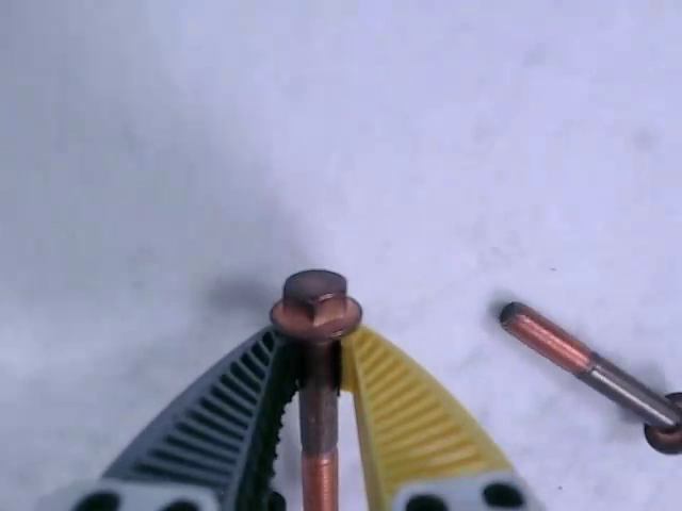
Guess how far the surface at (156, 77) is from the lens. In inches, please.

5 in or so.

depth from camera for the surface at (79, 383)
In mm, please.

The camera is 126 mm from the surface at (79, 383).

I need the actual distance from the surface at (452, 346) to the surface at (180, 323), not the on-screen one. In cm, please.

I'd say 8 cm.

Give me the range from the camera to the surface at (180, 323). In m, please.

0.13 m.

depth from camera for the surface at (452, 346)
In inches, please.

Looks like 5 in.

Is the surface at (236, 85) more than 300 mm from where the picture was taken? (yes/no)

No

